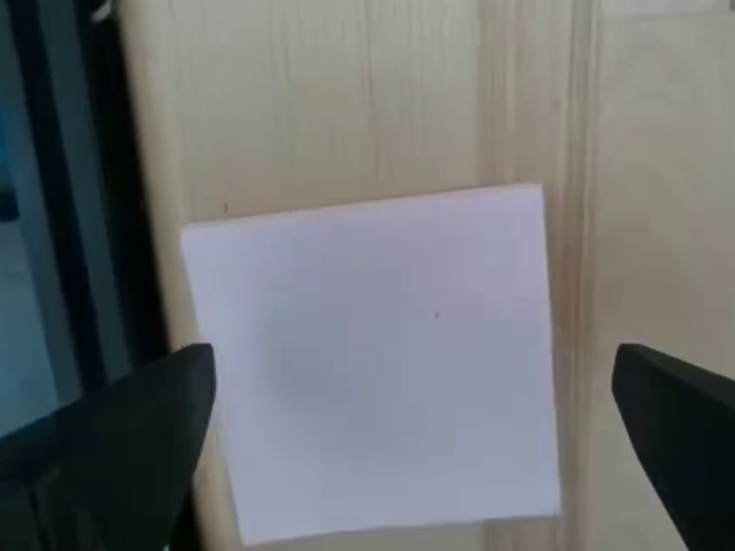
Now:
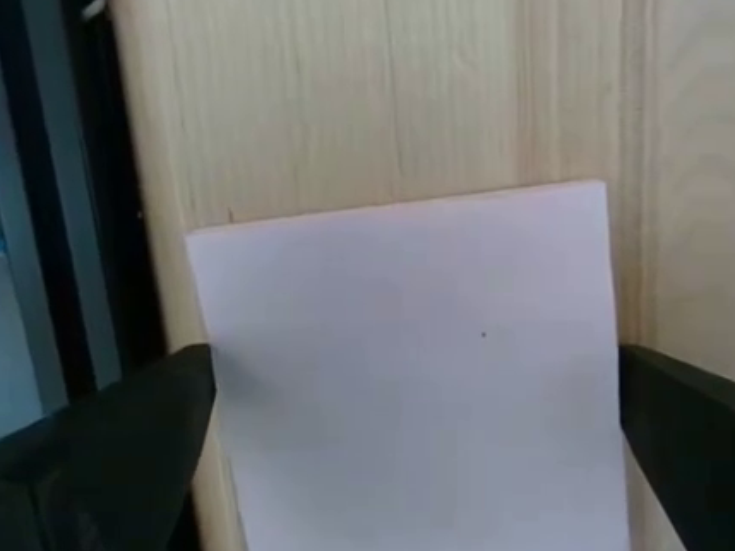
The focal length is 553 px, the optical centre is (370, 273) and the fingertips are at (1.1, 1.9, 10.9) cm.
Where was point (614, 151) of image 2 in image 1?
[561, 157]
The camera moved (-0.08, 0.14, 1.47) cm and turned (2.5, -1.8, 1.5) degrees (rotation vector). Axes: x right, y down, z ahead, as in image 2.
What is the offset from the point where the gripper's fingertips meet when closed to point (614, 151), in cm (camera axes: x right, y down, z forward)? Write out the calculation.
Same point in image 1: (561, 157)
Lens distortion: small
Without the rotation = (561, 157) rotated by (-2.5, 1.8, -1.5) degrees = (576, 176)
Shift in x = 576 - 614 = -38 px
Pixels from centre = 576 - 370 = 206 px
Depth = (focal length · move right - pixels from centre · move ahead) / shift = (553 · (-0.08) - 206 · 1.47) / (-38) = (-44.24 - 302.82) / (-38) = -347.06 / (-38) = 9.1 cm
Right of the camera = (x - centre x) · depth / focal length = (614 - 370) · 9.1 / 553 = 4.0 cm
Down from the camera = (y - centre y) · depth / focal length = (151 - 273) · 9.1 / 553 = -2.0 cm
From the fingertips = (right, down, depth) - fingertips = (4.0, -2.0, 9.1) - (1.1, 1.9, 10.9) = (2.9, -3.9, -1.8) cm
Would the fingertips close on that exact spot? no
